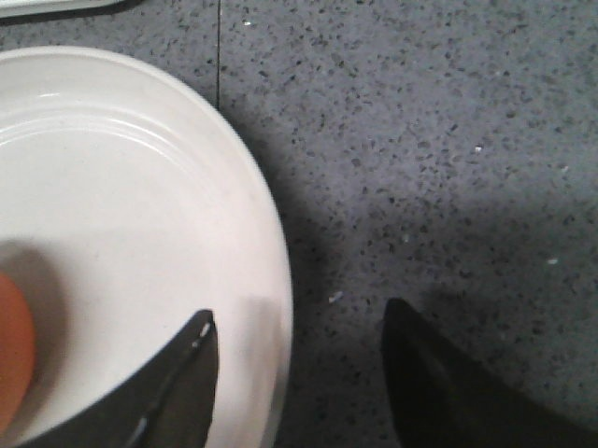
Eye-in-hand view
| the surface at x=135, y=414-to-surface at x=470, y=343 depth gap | 7 centimetres |
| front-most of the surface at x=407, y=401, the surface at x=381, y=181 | the surface at x=407, y=401 |
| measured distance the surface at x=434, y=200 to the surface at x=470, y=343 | 5 centimetres |
